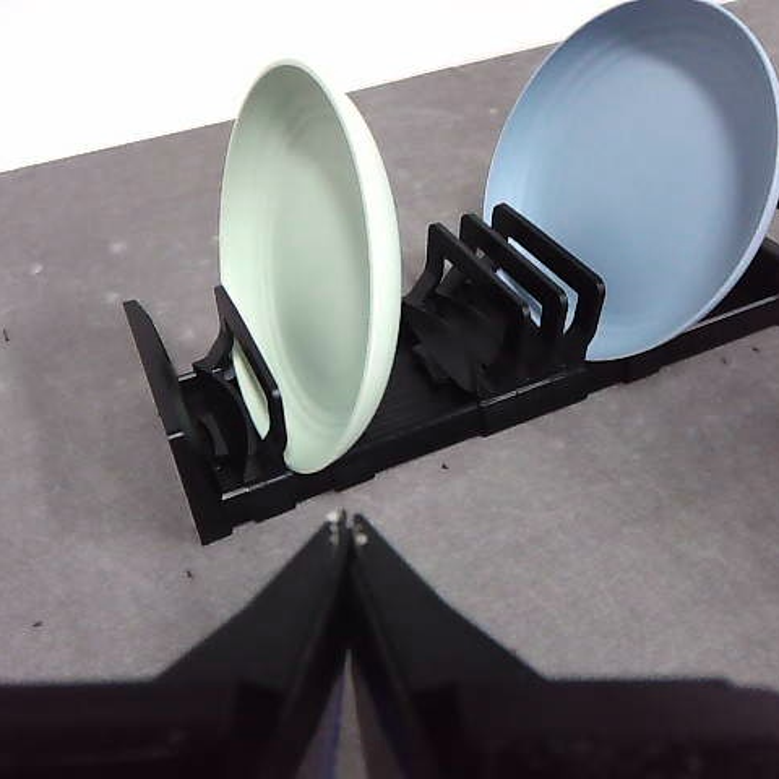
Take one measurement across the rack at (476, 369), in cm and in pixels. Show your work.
Physical size ~ 13.0 cm
Edges: (468, 214), (535, 416)
Apparent size = sqrt((535 - 468)**2 + (416 - 214)**2) = 213 px
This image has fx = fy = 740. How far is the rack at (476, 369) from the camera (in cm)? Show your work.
Distance from the camera = focal length * physical size / apparent size = 740 * 13.0 / 213 = 45.2 cm
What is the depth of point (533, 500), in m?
0.38
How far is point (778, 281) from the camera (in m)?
0.46
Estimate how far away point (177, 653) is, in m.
0.34
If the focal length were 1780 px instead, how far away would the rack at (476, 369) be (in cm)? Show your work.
Distance from the camera = focal length * physical size / apparent size = 1780 * 13.0 / 213 = 108.6 cm
